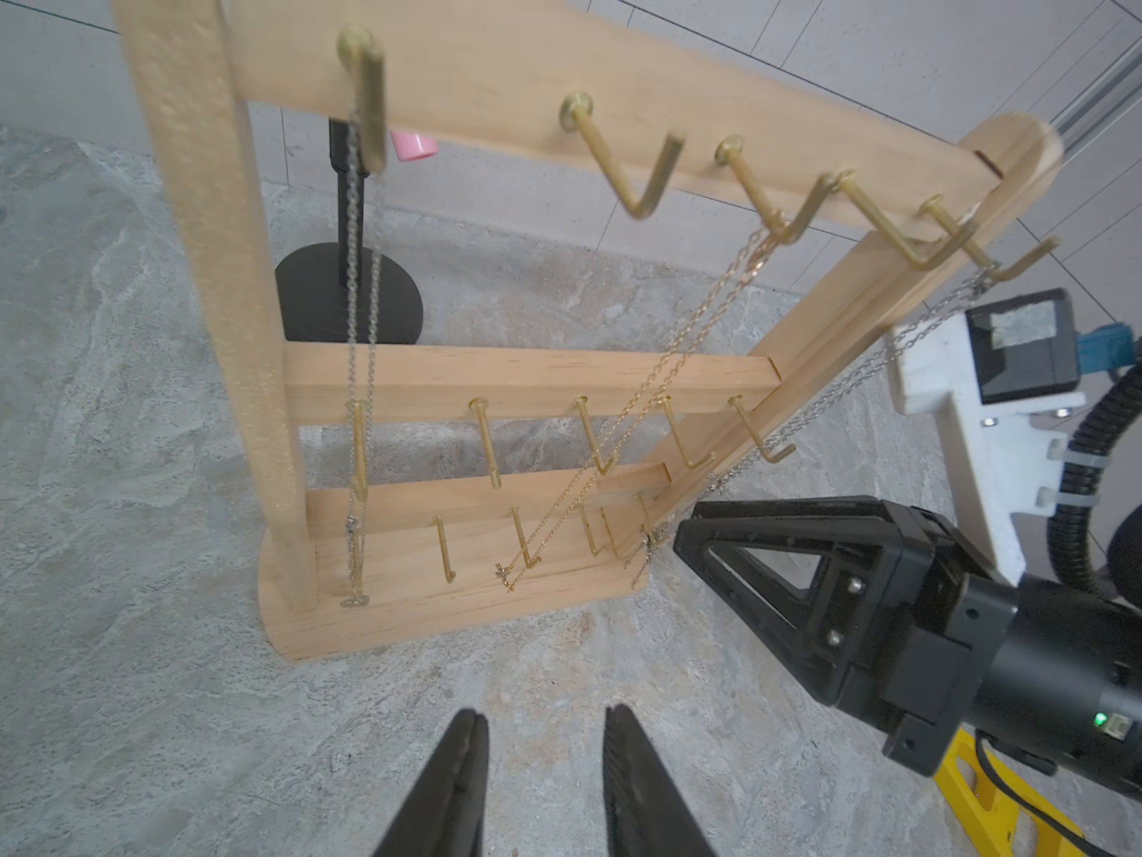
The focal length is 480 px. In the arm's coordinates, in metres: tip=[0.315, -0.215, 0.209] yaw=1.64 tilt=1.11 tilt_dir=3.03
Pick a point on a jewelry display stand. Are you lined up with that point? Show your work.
Jewelry display stand: at (235, 298)
Spot straight below the gripper: (417, 774)
Gap right in the picture ~ -0.074 m
Gap up in the picture ~ 0.065 m
Picture right, in the arm's axes = (cos(yaw), sin(yaw)) = (cos(1.64), sin(1.64)) = (-0.069, 0.998)
Picture up, in the arm's axes = (-sin(yaw), cos(yaw)) = (-0.998, -0.069)
Move = gap right * picture right + gap up * picture up = -0.074 * (-0.069, 0.998) + 0.065 * (-0.998, -0.069) = (-0.060, -0.078) m
Target = tip + move = (0.315, -0.215) + (-0.060, -0.078) = (0.255, -0.293) m
Distance to move = sqrt((-0.060)**2 + (-0.078)**2) = 0.098 m
Lined up (within 0.02 m)? 0.098 >= 0.02, so no
